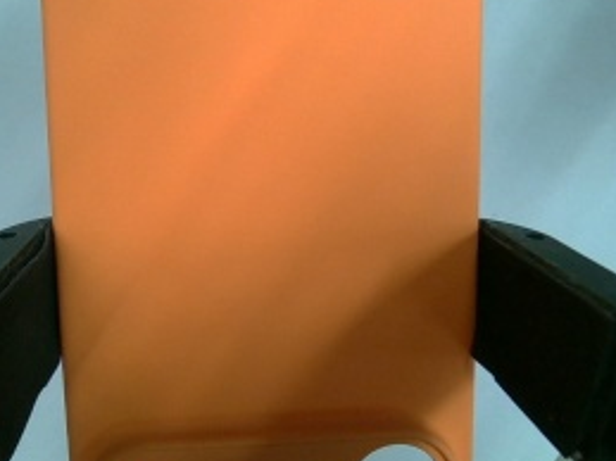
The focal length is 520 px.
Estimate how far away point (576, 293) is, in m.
0.07
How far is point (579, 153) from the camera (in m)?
0.19
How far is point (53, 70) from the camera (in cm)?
8.1
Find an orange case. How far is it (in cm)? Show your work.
Pixel: (262, 89)
Edges: (58, 249), (474, 249)
Apparent size = 474 - 58 = 416 px
Actual size ≈ 6.9 cm
Depth = focal length · actual size / apparent size = 520 · 6.9 / 416 = 8.6 cm
